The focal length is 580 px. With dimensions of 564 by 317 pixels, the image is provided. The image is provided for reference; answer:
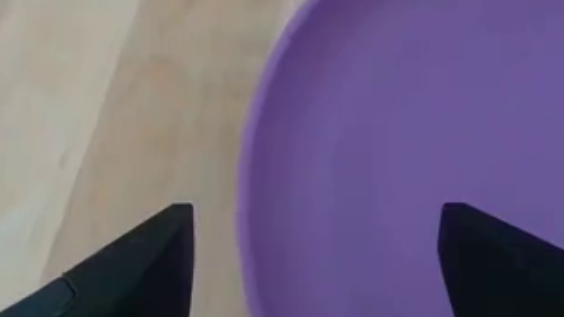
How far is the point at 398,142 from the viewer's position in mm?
164

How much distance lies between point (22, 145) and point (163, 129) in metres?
0.043

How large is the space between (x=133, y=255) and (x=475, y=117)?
11.7cm

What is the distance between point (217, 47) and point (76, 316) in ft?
0.431

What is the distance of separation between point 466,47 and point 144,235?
12.5 cm

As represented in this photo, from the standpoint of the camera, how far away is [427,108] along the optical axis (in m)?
0.168

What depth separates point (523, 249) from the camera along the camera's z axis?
0.283 feet

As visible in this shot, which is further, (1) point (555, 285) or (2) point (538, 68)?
(2) point (538, 68)

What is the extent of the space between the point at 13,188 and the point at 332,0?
0.356ft

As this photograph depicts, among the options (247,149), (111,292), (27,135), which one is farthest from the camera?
(27,135)

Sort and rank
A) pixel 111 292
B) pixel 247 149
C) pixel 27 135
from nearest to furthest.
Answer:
1. pixel 111 292
2. pixel 247 149
3. pixel 27 135

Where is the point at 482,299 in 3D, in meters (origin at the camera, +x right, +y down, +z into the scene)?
(0.031, 0.022, 0.091)

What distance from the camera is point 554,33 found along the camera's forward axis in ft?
0.587

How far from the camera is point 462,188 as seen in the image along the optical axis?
0.158m

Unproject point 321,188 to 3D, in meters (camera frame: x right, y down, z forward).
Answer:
(0.010, 0.008, 0.155)

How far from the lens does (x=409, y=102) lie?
0.553 feet

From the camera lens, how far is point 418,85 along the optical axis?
0.560 ft

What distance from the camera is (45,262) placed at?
15.6cm

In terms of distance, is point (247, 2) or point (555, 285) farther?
point (247, 2)

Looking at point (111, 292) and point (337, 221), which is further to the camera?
point (337, 221)

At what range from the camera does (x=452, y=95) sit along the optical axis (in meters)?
0.170

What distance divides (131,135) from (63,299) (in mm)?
108

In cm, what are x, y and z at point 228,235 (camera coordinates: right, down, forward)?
(-1.5, 2.1, 15.7)
